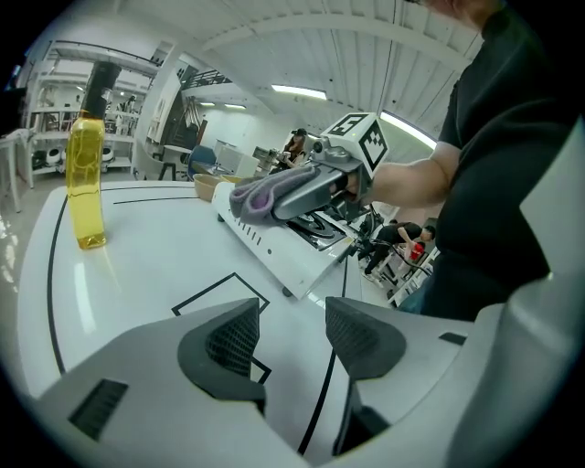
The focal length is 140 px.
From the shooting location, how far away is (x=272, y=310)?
17.5 centimetres

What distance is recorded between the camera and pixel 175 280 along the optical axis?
0.138 meters

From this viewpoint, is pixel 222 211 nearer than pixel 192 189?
Yes

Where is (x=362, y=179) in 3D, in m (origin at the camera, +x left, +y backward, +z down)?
(-0.094, -0.168, -0.072)

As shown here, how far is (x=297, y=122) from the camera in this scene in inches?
162.76

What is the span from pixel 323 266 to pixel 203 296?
15.8cm

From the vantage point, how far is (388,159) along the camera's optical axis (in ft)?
13.018

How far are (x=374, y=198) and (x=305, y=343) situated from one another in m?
0.261

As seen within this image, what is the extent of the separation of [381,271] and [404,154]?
3351 millimetres

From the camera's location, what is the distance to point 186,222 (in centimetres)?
23.2

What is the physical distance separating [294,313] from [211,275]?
0.429ft

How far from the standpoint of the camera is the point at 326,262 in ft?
0.623

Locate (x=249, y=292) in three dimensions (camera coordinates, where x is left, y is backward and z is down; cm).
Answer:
(6.1, -18.2, 8.4)

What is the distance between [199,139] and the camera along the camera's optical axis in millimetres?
4110

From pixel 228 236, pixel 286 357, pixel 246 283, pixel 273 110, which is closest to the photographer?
pixel 286 357

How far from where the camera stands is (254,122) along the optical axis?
14.143 feet

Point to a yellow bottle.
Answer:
[86,177]

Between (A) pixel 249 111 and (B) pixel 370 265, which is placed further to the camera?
(A) pixel 249 111
